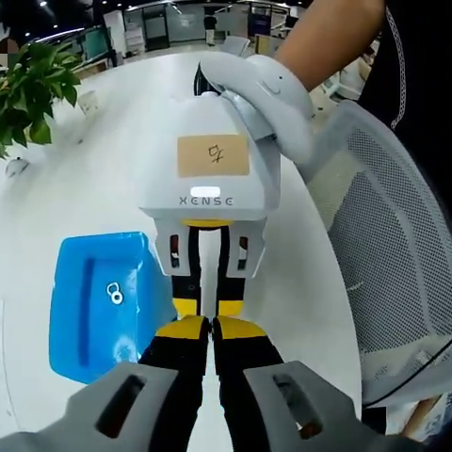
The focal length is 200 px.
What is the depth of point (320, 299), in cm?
20.9
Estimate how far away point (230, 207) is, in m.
0.071
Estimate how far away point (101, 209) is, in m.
0.293
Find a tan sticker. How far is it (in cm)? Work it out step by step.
Position in the image: (203, 154)
Edge pixels: (178, 157), (248, 154)
Span in the image = √((248 − 178)² + (157 − 154)²) = 70 px
Real span ≈ 2.5 cm
Distance = focal length × real span ÷ span in the image = 200 × 2.5 ÷ 70 = 7.1 cm
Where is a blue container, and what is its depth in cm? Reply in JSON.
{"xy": [99, 329], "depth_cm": 19.5}
